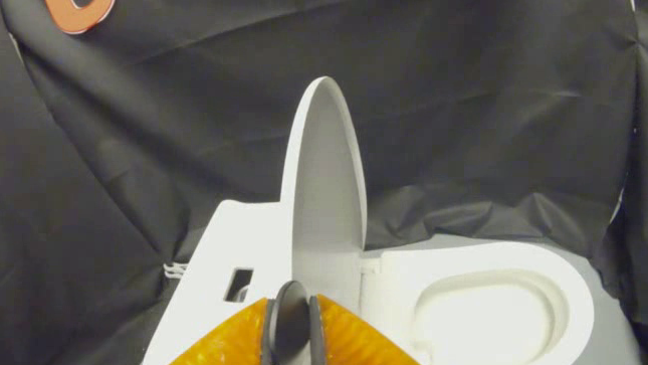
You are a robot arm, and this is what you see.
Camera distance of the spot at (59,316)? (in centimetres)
74.9 centimetres

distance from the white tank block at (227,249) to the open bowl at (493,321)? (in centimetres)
51.9 centimetres

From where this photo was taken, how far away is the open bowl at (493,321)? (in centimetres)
50.7 centimetres

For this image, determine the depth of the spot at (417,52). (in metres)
0.788 metres

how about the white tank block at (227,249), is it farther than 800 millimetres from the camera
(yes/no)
No

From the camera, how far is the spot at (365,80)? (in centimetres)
85.6 centimetres

